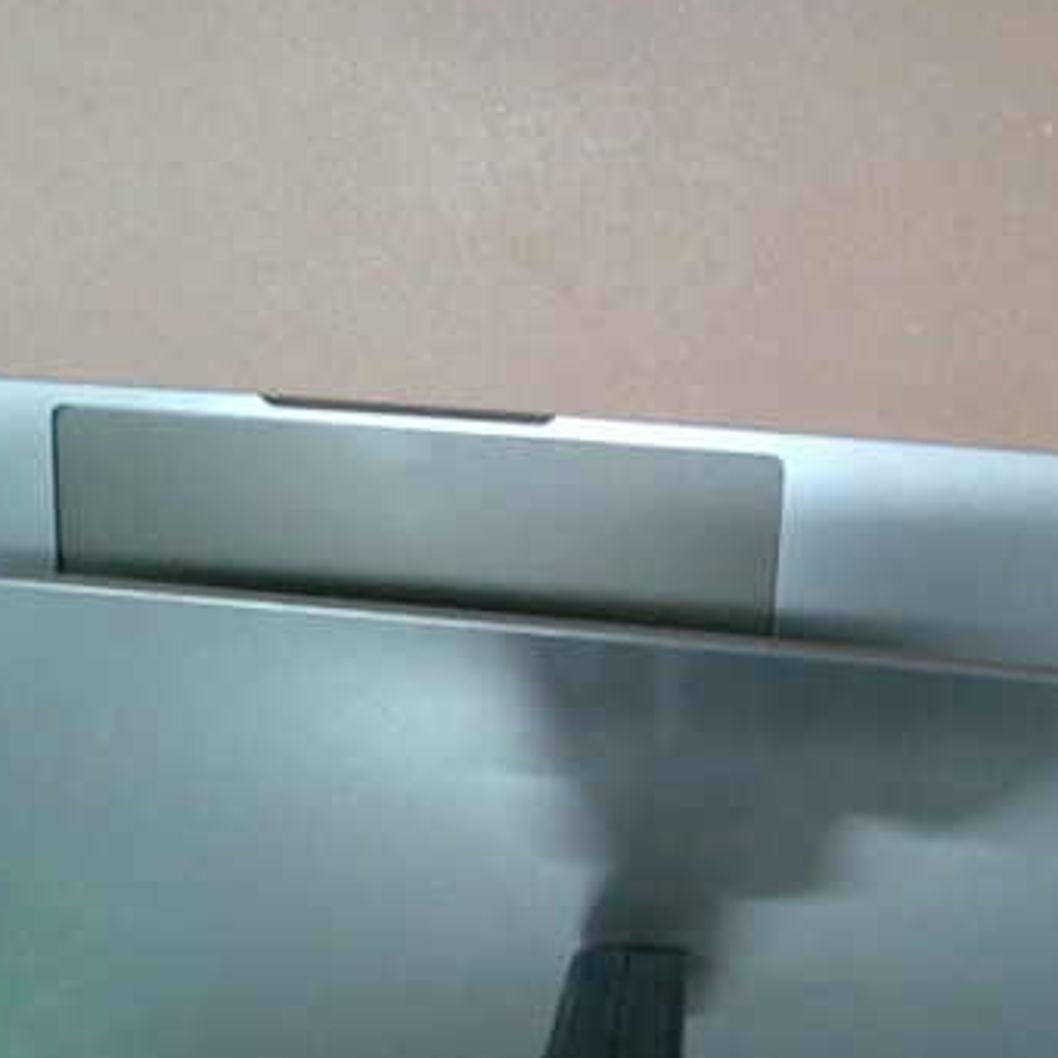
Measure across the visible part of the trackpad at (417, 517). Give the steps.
Real span ≈ 13.4 cm
Edges: (58, 490), (775, 545)
Apparent span = √((775 - 58)² + (545 - 490)²) = 719 px
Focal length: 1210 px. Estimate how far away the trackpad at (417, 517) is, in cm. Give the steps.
Depth = focal length × real span / apparent span = 1210 × 13.4 / 719 = 22.6 cm
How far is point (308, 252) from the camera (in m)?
0.218
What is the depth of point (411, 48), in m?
0.211
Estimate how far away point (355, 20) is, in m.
0.211
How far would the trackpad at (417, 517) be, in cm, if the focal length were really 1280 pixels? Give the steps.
Depth = focal length × real span / apparent span = 1280 × 13.4 / 719 = 23.9 cm
